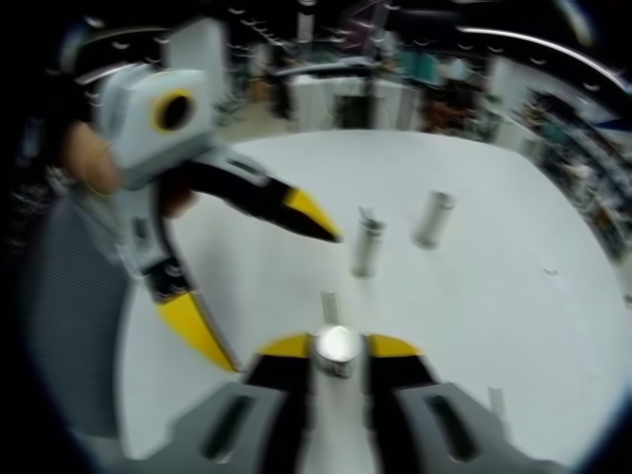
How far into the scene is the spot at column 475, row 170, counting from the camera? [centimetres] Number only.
34.9
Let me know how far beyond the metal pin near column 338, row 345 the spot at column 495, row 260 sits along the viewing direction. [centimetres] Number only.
9.8
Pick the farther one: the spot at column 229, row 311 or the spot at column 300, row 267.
spot at column 300, row 267
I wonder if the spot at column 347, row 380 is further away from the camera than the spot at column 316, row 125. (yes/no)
no
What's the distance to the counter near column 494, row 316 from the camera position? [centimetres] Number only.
14.5
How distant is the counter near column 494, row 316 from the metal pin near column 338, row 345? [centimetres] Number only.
18.0
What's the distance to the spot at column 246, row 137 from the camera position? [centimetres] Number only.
254.5
